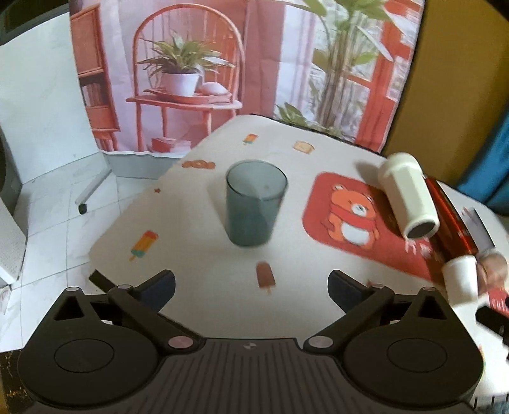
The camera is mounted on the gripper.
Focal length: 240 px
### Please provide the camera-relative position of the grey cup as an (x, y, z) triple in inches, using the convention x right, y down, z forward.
0.1, -0.5, 9.7

